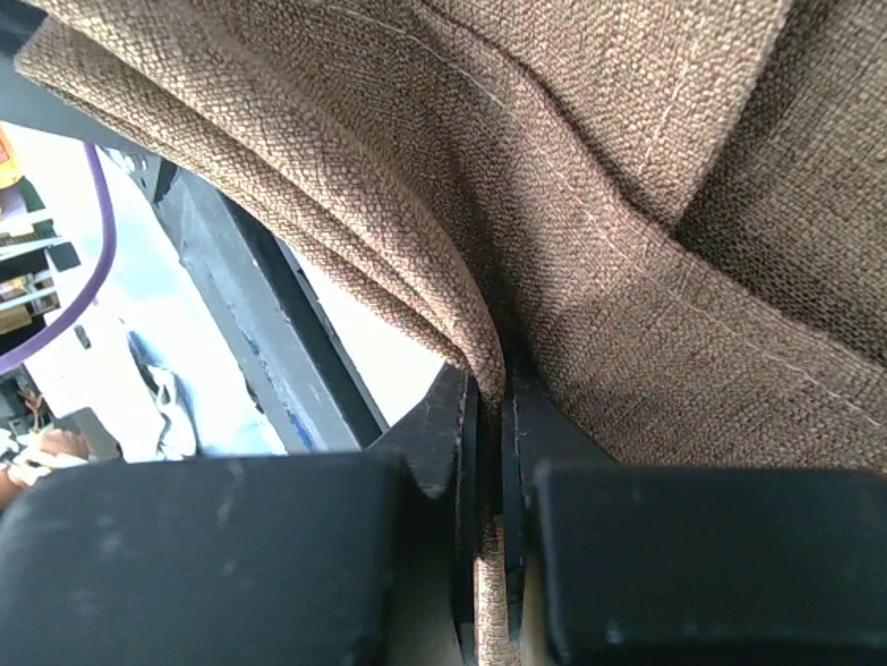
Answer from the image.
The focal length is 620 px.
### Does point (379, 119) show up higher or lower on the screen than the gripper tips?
higher

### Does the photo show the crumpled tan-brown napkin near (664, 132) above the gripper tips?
yes

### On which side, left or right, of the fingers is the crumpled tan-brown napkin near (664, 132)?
right

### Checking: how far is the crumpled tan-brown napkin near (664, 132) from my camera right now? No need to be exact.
85 millimeters

